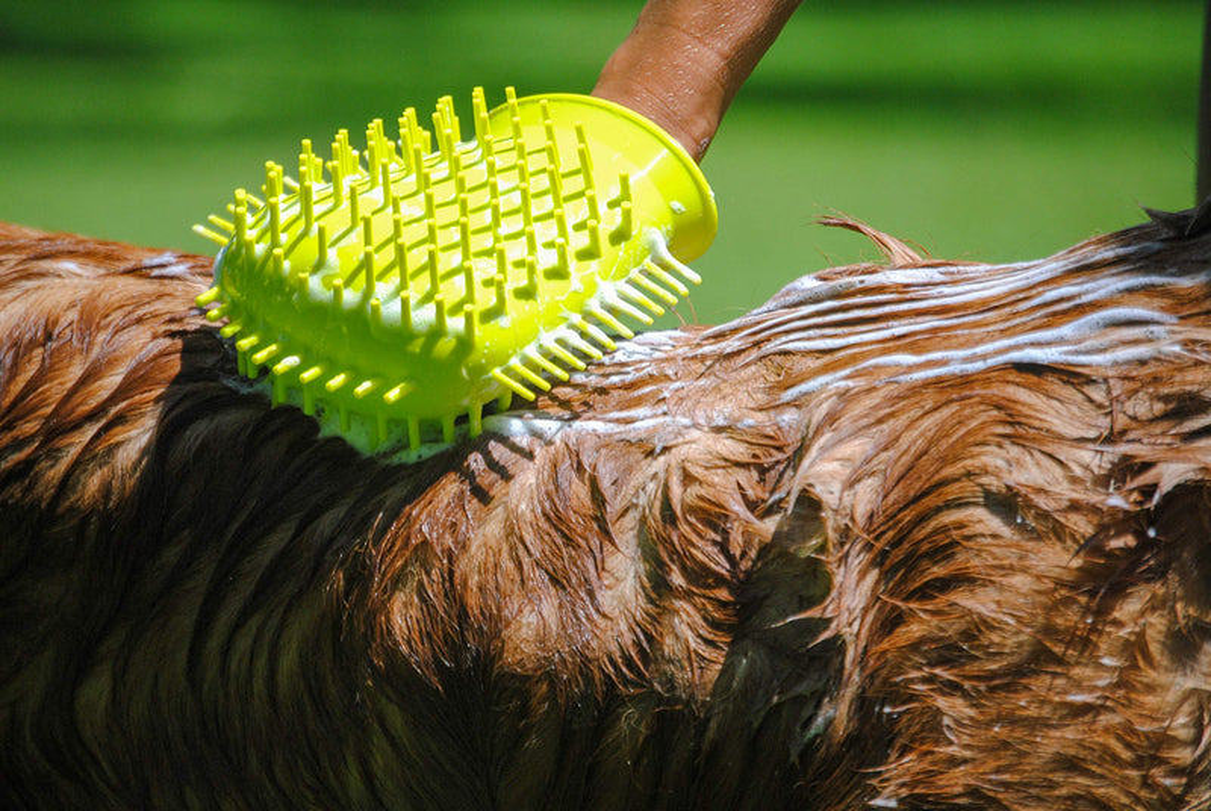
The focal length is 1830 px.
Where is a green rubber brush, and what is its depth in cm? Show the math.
Position in the image: (454, 261)
Opposite edges: (223, 333), (709, 188)
Span in the image = √((709 − 223)² + (333 − 188)²) = 507 px
True span ≈ 15.5 cm
Distance = focal length × true span ÷ span in the image = 1830 × 15.5 ÷ 507 = 55.9 cm
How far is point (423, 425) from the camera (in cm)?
57.5
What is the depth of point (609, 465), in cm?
55.3
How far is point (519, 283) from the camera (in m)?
0.546
